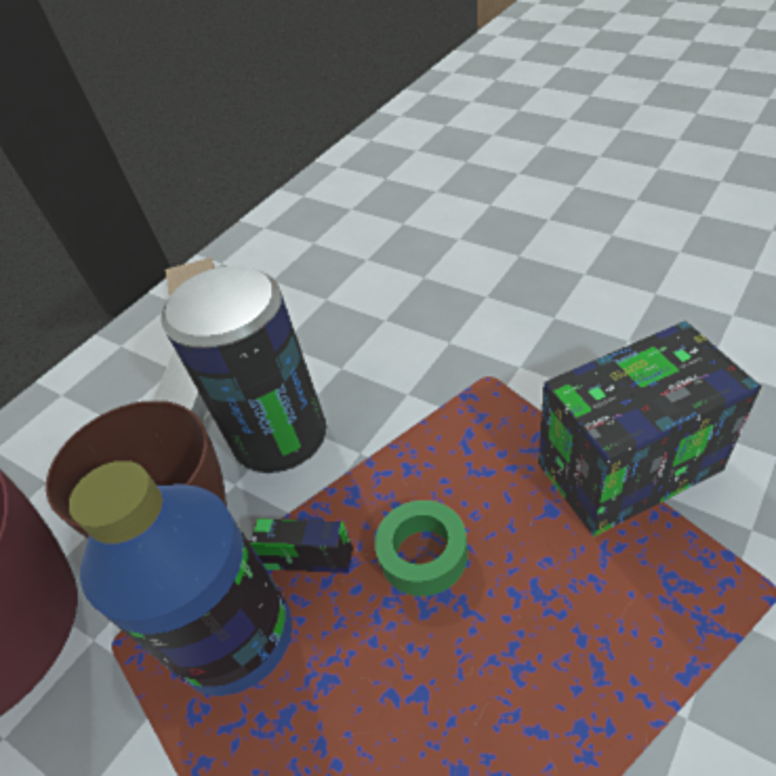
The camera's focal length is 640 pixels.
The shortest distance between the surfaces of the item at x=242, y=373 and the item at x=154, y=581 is 7.4cm.
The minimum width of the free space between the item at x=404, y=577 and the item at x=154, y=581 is 5.6cm.
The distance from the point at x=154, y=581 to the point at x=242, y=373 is 13.2cm.
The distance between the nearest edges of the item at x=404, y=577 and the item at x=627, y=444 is 6.7cm.
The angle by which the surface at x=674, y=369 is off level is 0 degrees.
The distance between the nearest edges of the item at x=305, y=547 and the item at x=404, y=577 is 1.7cm.
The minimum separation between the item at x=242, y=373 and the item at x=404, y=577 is 8.0cm.
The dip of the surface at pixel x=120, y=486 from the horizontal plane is 0 degrees.
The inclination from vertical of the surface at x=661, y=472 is 0 degrees.
